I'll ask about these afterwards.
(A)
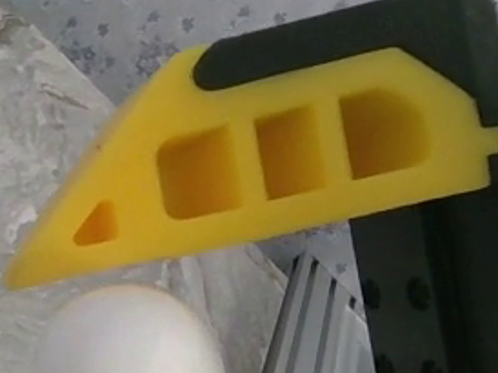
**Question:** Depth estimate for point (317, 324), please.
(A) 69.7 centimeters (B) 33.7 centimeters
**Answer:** (A)

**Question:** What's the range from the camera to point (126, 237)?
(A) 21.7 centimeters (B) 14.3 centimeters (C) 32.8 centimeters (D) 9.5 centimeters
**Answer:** (D)

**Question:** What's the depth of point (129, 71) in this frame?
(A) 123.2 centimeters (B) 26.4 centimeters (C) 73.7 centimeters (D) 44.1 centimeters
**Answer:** (C)

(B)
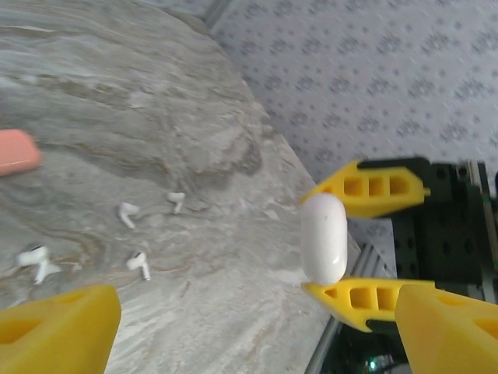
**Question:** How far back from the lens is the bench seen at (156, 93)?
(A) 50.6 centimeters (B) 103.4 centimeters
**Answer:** (A)

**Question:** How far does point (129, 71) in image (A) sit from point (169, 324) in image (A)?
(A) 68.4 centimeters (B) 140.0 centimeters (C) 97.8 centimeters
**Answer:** (A)

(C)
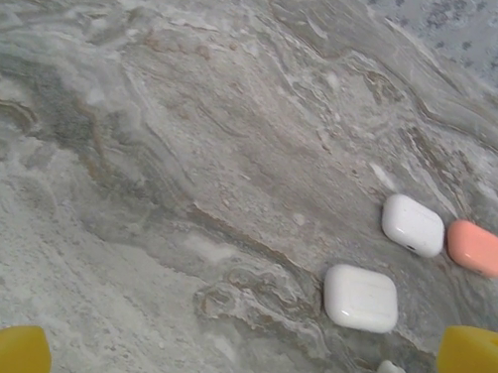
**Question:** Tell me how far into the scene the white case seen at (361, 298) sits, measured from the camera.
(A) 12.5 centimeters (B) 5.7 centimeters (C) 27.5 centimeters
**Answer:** (C)

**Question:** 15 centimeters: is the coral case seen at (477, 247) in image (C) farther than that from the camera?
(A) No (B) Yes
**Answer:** (B)

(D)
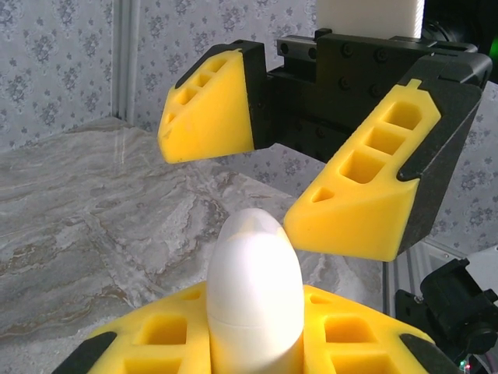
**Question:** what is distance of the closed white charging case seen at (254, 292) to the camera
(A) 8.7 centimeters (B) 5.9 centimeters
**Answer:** (B)

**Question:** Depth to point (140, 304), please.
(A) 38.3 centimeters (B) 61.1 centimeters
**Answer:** (A)

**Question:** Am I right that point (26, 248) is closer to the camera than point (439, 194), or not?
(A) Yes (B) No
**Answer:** (B)

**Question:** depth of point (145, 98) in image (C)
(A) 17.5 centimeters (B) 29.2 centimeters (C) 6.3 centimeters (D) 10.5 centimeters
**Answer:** (B)

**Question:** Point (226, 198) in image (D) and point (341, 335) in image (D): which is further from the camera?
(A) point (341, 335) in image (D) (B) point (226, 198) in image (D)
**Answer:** (B)

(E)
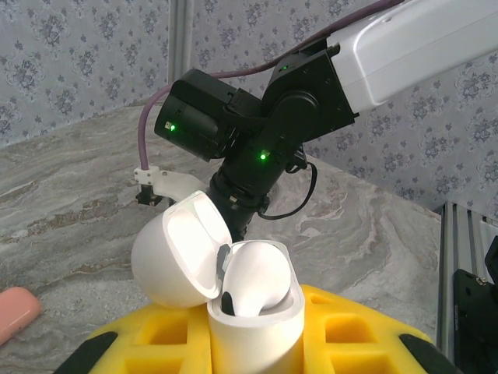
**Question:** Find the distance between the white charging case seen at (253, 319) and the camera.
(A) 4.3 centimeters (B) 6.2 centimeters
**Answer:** (B)

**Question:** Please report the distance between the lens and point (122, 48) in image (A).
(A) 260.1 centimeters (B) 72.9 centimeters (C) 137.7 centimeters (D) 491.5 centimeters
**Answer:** (B)

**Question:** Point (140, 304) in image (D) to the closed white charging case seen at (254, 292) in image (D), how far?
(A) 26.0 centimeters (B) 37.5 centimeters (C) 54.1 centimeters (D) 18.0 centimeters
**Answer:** (B)

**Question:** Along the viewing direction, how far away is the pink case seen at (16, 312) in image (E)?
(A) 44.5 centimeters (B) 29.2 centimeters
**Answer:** (B)

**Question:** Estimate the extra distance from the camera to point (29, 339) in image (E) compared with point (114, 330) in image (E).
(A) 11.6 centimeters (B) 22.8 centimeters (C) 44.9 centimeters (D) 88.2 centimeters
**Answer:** (B)

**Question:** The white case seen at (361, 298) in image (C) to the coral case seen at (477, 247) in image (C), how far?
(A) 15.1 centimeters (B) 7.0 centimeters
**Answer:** (A)

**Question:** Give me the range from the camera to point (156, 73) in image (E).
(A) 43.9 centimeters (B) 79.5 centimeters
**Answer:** (B)

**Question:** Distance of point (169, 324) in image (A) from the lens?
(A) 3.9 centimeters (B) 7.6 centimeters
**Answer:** (B)

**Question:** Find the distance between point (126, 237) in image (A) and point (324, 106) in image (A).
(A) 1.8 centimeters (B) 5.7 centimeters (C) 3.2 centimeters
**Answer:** (C)

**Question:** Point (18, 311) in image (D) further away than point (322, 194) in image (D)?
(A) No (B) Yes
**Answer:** (B)

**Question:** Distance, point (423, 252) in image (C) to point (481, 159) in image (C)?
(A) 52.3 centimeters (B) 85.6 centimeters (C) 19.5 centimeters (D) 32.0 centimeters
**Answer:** (C)

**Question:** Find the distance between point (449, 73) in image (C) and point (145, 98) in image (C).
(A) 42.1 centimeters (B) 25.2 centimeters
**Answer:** (A)

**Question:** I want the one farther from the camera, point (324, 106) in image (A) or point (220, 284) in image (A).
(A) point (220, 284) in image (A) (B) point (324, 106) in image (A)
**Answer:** (A)

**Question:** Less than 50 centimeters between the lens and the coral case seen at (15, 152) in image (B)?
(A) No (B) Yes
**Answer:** (B)

